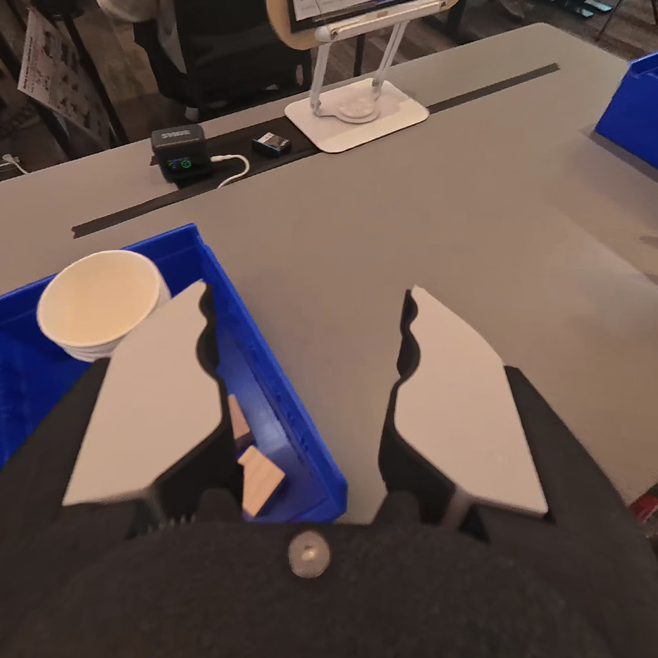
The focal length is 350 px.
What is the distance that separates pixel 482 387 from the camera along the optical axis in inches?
3.33

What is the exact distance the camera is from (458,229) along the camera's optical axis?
1.616ft

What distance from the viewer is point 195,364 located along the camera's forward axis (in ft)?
0.279

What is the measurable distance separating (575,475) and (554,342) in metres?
0.405

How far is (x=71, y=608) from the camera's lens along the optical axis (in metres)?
0.044

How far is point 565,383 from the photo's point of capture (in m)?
0.390

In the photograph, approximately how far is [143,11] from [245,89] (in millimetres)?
403

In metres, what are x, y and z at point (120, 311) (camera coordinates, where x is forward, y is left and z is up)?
(0.255, 0.157, 0.015)

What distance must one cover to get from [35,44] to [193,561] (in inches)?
68.56

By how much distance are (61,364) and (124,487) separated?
0.406 meters

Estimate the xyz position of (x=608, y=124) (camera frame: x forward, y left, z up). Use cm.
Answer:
(59.4, -46.5, 34.5)

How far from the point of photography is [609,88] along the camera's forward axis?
68.3 centimetres

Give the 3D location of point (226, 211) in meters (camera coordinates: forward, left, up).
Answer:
(0.495, 0.149, 0.172)

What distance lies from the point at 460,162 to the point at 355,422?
456mm

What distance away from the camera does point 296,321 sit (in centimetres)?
41.4

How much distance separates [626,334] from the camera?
1.381 feet

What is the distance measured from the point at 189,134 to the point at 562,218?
54.6 centimetres

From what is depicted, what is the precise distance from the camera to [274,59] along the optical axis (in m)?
1.250
